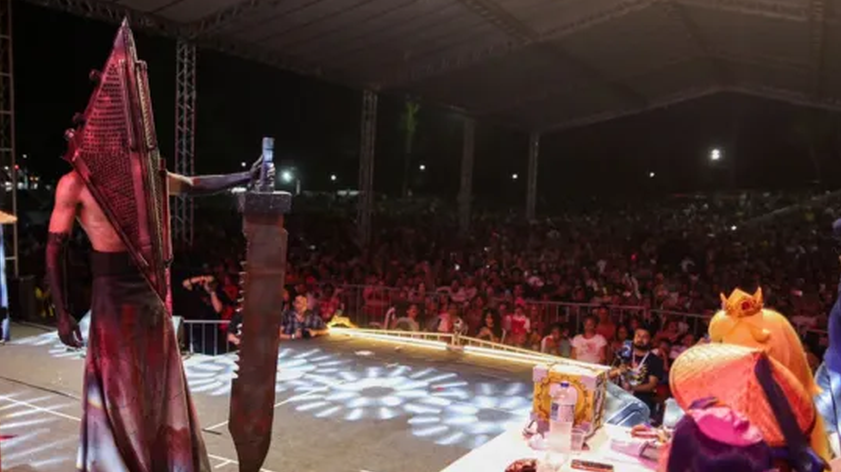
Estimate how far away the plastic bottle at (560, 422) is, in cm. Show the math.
Edge pixels: (565, 381), (559, 454)
Actual span ~ 27.0 cm
Span in the image = sqrt((565 - 559)**2 + (454 - 381)**2) = 73 px
Focal length ~ 740 px
Depth = focal length * actual span / span in the image = 740 * 27.0 / 73 = 273.7 cm
